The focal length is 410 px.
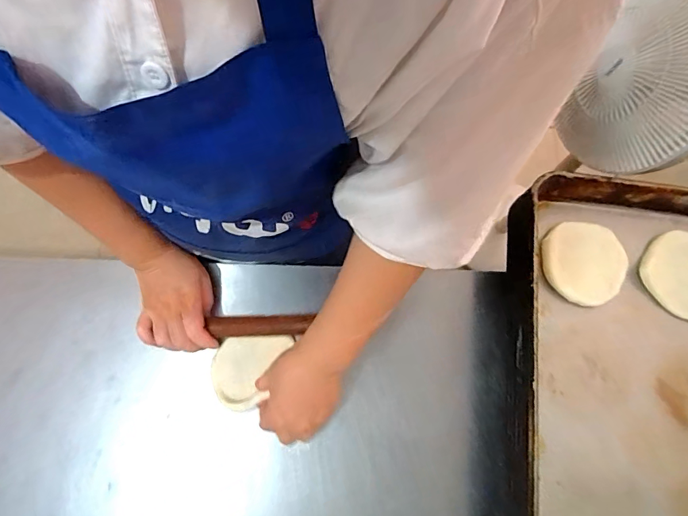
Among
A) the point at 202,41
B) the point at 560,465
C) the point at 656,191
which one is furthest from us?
the point at 656,191

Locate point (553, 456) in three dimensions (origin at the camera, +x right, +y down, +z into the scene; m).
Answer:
(0.227, 0.217, 0.459)

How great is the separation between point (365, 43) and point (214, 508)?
526 mm

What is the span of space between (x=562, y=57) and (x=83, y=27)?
0.758 feet

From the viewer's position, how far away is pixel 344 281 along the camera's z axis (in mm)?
402

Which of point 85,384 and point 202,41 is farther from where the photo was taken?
point 85,384

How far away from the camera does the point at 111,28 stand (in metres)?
0.177

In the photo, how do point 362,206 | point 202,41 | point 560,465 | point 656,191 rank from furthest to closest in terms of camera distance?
point 656,191
point 560,465
point 362,206
point 202,41

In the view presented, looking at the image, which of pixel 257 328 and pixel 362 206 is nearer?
pixel 362 206

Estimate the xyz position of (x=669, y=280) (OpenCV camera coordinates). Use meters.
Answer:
(0.393, 0.027, 0.515)

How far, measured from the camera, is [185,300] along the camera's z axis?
1.629ft

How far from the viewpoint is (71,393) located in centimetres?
50.5

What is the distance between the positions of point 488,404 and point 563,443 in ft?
0.283

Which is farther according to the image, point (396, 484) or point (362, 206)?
point (396, 484)

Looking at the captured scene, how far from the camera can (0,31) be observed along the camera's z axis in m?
0.183

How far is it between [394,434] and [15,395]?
1.578 feet

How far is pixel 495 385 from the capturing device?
52.3cm

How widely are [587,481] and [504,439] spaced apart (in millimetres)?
86

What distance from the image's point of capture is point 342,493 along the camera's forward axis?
19.19 inches

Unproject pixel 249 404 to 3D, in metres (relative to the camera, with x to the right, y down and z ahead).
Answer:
(-0.116, 0.179, 0.496)

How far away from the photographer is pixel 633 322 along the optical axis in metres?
0.512

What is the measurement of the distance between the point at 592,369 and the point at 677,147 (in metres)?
0.389

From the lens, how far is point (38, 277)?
53.2 cm
